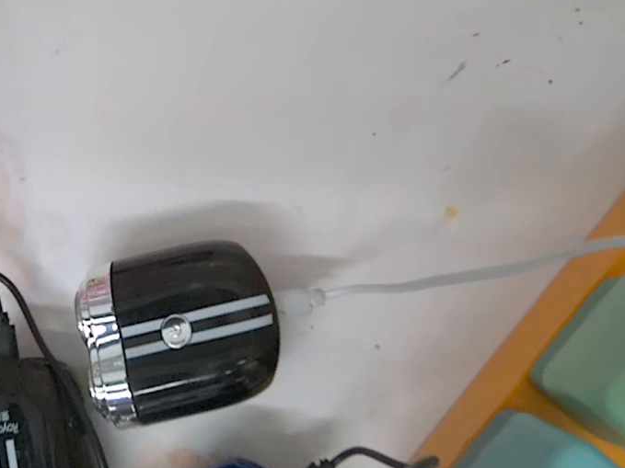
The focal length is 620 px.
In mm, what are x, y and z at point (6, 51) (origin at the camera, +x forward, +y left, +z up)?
(247, 135, 75)

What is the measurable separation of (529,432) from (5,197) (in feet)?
0.66

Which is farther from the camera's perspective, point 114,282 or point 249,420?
point 249,420

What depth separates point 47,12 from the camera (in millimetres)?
250

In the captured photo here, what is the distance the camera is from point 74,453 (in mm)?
211

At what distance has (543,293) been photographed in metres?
0.25

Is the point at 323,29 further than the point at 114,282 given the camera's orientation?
Yes

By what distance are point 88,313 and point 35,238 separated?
53 mm

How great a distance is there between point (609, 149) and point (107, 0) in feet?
0.66

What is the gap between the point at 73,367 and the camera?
23.6cm

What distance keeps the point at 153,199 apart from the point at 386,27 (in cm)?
11.3

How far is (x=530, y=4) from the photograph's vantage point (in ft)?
0.87

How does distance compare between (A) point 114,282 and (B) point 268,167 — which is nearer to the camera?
(A) point 114,282

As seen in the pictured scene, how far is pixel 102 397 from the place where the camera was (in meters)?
0.21

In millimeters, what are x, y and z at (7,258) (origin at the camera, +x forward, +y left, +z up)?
(239, 128, -11)

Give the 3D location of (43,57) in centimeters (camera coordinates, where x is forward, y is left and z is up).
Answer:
(24.8, 11.7, 7.2)

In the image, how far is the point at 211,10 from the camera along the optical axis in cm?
25.6

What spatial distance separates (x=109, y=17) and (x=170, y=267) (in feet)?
0.36

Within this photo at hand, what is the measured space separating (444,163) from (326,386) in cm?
9.1

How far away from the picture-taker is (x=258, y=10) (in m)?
0.26

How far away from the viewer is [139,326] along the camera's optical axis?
0.688 ft
